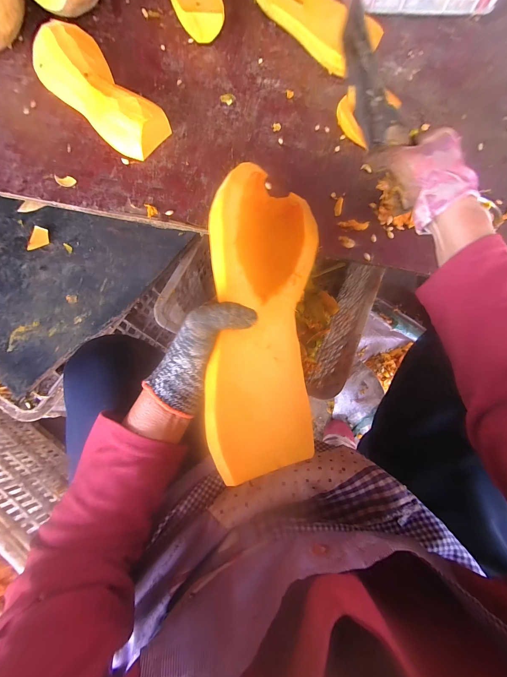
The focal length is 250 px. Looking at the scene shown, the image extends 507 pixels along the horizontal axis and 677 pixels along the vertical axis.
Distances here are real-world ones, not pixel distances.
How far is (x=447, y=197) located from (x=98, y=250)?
51.5 cm

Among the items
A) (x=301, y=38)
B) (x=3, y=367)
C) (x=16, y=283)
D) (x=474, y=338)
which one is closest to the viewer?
(x=474, y=338)

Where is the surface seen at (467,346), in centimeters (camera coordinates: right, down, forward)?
(21.9, 0.9, 25.7)

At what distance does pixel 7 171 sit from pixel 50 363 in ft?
1.11

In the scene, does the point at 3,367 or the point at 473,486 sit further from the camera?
the point at 3,367

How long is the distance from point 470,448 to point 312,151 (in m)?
0.50

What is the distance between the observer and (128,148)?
0.42 meters

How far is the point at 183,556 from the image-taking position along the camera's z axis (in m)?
0.24

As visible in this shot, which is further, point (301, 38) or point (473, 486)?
point (301, 38)

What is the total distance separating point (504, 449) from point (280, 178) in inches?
18.15

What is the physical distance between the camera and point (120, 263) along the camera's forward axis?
0.45 meters

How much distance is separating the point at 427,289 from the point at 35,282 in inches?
23.68

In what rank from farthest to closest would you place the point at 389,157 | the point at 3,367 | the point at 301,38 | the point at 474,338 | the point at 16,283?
the point at 301,38 > the point at 16,283 > the point at 3,367 > the point at 389,157 > the point at 474,338

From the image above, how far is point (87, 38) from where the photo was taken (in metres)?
0.47

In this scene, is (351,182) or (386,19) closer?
(351,182)

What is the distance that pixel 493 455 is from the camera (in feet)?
0.74

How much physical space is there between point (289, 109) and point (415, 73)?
0.930ft

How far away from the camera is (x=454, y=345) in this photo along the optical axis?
27.2cm

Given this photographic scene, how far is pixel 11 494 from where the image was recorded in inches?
17.27

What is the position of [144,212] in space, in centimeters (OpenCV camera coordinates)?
(-17.5, -20.2, 40.4)

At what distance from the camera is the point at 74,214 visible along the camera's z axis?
0.47 m

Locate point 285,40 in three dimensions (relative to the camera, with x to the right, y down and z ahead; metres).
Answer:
(0.066, -0.617, 0.524)

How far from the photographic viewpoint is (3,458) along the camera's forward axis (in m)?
0.50
